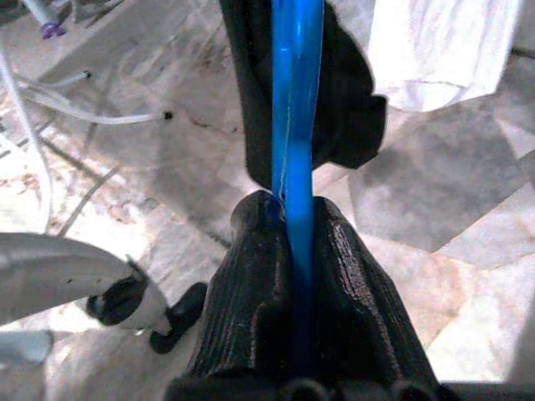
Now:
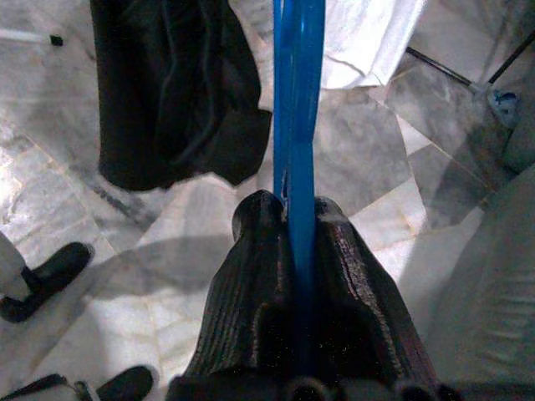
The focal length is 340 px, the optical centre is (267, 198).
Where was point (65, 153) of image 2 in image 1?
[184, 206]
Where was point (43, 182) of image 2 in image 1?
[170, 233]
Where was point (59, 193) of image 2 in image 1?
[183, 241]
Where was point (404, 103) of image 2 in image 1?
[503, 104]
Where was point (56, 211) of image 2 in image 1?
[182, 257]
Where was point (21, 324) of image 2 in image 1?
[165, 356]
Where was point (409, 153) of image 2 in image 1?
[519, 156]
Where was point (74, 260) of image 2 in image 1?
[200, 297]
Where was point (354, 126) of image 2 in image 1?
[449, 139]
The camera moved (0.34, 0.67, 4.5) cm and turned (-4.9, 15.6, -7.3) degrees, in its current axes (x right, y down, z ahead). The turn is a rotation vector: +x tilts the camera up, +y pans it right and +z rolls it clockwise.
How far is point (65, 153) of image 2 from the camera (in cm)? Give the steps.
In image 1: (184, 206)
Lens distortion: small
With the camera's turn undone = (184, 206) rotated by (4.9, -15.6, 7.3) degrees = (77, 158)
Parallax in x = 77 - 65 = 12 px
Pixels from centre = 77 - 267 = -190 px
Depth = (focal length * move right - pixels from centre * move ahead) / parallax = (340 * 0.34 - (-190) * 4.5) / 12 = (115.6 - (-855)) / 12 = 970.6 / 12 = 80.9 cm
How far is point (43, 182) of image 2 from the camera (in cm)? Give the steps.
In image 1: (170, 233)
Lens distortion: small
With the camera's turn undone = (170, 233) rotated by (4.9, -15.6, 7.3) degrees = (57, 186)
Parallax in x = 57 - 43 = 14 px
Pixels from centre = 57 - 267 = -210 px
Depth = (focal length * move right - pixels from centre * move ahead) / parallax = (340 * 0.34 - (-210) * 4.5) / 14 = (115.6 - (-945)) / 14 = 1060.6 / 14 = 75.8 cm
